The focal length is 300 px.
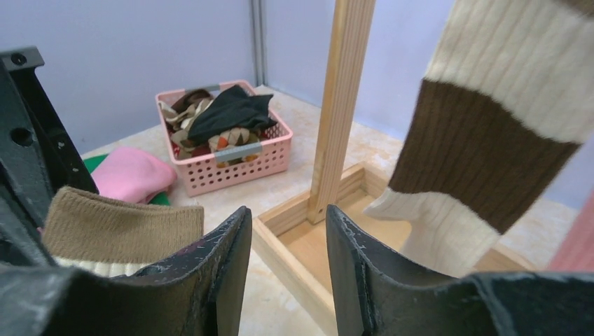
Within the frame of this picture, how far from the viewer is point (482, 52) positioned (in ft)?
0.43

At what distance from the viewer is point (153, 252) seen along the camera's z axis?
14.8cm

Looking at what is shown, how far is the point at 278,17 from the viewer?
81.5 centimetres

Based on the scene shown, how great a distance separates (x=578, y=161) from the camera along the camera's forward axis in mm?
505

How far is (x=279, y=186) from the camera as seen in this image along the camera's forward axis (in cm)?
55.5

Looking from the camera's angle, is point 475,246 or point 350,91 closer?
point 475,246

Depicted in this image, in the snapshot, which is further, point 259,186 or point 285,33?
point 285,33

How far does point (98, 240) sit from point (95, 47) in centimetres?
63.4

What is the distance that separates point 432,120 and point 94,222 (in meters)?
0.17

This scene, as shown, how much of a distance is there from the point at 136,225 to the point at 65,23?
24.40 inches

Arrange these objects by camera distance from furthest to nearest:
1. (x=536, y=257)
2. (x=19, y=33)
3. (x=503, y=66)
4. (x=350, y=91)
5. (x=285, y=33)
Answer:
(x=285, y=33), (x=19, y=33), (x=536, y=257), (x=350, y=91), (x=503, y=66)

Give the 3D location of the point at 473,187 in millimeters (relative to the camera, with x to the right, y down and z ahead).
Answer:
(91, 9, 156)

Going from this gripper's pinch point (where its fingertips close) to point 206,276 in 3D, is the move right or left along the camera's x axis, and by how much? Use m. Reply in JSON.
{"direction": "left", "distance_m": 0.018}

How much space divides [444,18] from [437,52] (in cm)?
51.3

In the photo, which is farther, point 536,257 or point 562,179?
point 562,179

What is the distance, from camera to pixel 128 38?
0.65 metres

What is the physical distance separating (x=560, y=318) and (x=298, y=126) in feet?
2.34

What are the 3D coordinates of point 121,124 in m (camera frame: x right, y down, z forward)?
(-0.416, -0.107, 0.712)

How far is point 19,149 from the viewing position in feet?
0.46

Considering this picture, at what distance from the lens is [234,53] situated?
2.826 ft

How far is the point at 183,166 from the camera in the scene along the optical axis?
0.48 m

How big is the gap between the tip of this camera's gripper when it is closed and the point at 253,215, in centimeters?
35.7

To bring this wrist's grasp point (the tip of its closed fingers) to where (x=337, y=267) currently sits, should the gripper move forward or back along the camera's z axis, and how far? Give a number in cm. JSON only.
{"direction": "back", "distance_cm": 3.7}

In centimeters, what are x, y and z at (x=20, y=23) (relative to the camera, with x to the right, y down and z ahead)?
(-47.5, -25.2, 51.6)

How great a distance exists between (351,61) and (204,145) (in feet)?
1.05

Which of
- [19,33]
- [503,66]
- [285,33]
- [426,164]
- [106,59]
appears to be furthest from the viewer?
[285,33]

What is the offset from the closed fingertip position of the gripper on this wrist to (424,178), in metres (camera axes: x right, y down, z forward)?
(0.076, -0.015, 0.022)
